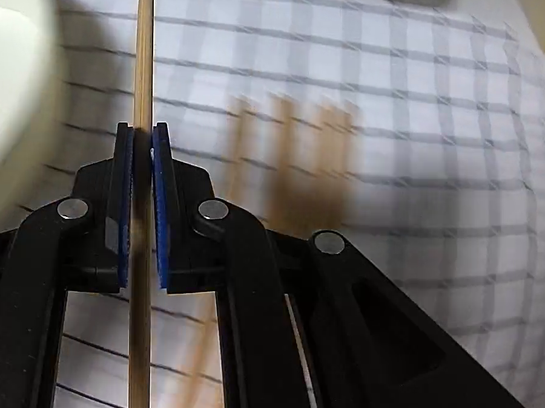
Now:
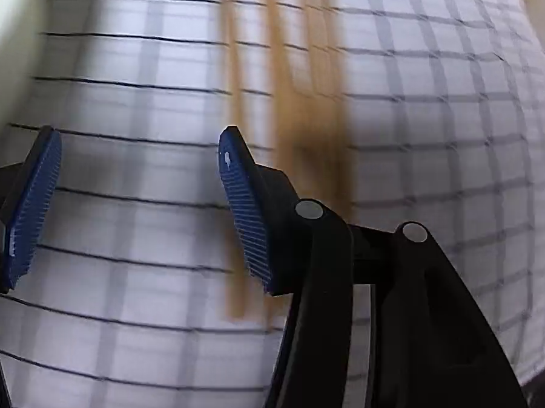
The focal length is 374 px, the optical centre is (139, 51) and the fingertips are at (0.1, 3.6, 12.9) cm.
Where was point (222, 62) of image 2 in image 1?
[226, 180]
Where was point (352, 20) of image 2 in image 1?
[370, 142]
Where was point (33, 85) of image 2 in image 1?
[46, 172]
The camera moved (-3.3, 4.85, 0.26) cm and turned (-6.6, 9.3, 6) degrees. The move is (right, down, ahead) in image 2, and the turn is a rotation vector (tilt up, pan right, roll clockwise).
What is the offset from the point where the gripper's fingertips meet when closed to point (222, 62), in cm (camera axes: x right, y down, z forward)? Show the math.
Same point in image 1: (226, 180)
Lens distortion: too large to triangulate
Depth by eye: about 26.0 cm
Right of the camera = (x - centre x) * depth / focal length = (222 - 139) * 26.0 / 374 = 5.8 cm
Down from the camera = (y - centre y) * depth / focal length = (62 - 51) * 26.0 / 374 = 0.8 cm
From the fingertips = (right, down, depth) - fingertips = (5.8, 0.8, 26.0) - (0.1, 3.6, 12.9) = (5.7, -2.8, 13.1) cm
Between the fingers? no
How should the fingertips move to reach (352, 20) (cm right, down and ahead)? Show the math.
Same point in image 1: (370, 142)
Lens distortion: too large to triangulate
Depth by eye: about 26.7 cm
Right of the camera: about 17.2 cm
Down from the camera: about -2.5 cm
From the fingertips = (right, down, depth) - fingertips = (17.2, -2.5, 26.7) - (0.1, 3.6, 12.9) = (17.1, -6.1, 13.8) cm
Between the fingers? no
